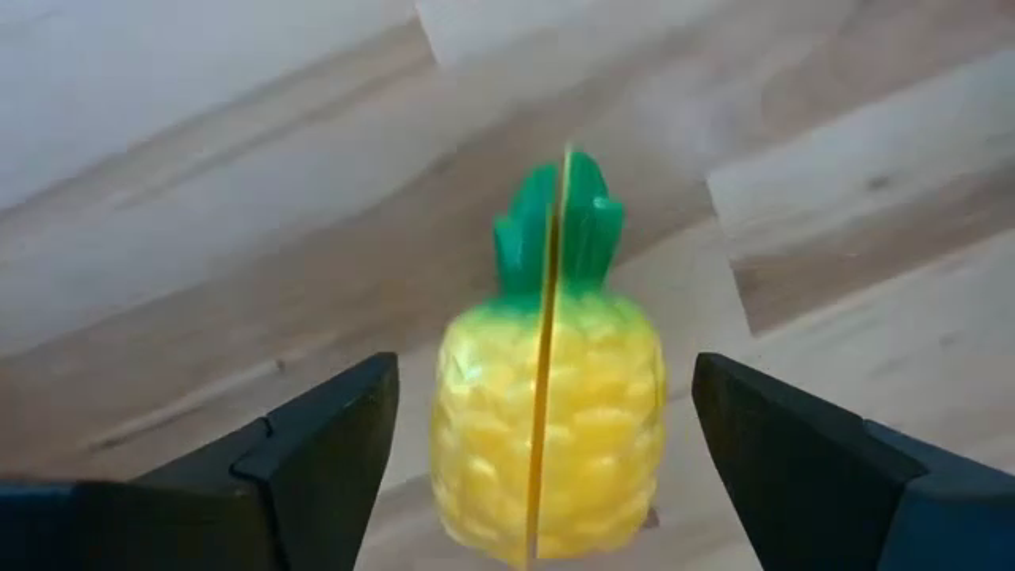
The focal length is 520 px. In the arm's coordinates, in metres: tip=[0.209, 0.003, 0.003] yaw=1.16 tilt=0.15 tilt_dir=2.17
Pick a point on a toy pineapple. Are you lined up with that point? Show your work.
Toy pineapple: pixel (546, 416)
Going straight down, the gripper lands at: (559, 380)
Error right in the picture ≈ -0.006 m
Error up in the picture ≈ 0.001 m
Picture right, in the arm's axes = (cos(yaw), sin(yaw)) = (cos(1.16), sin(1.16)) = (0.399, 0.917)
Picture up, in the arm's axes = (-sin(yaw), cos(yaw)) = (-0.917, 0.399)
Move = error right * picture right + error up * picture up = -0.006 * (0.399, 0.917) + 0.001 * (-0.917, 0.399) = (-0.003, -0.005) m
New position = tip + move = (0.209, 0.003) + (-0.003, -0.005) = (0.206, -0.002) m
Length of the move = sqrt((-0.003)^2 + (-0.005)^2) = 0.006 m
Lined up (within 0.02 m)? 0.006 < 0.02, so yes
